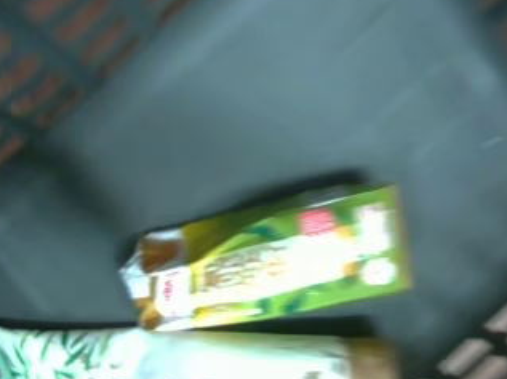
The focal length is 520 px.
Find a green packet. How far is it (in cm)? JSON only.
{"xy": [303, 255], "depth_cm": 25.1}
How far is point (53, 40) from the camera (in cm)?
19.3
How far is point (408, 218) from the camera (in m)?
0.299
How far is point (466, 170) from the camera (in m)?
0.299
